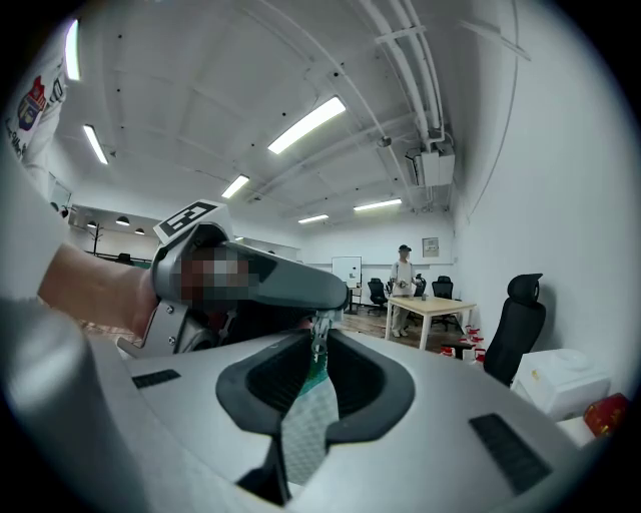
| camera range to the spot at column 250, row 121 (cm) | 212.6 |
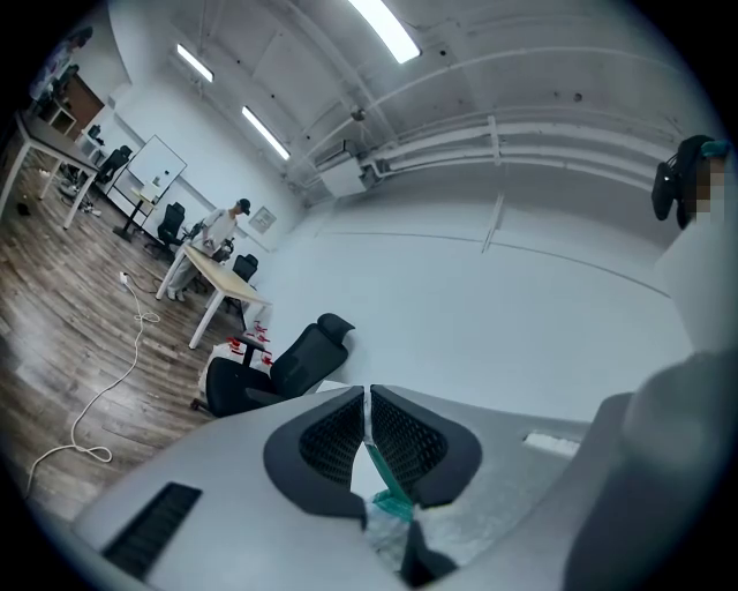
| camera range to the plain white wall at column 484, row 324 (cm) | 86.8 |
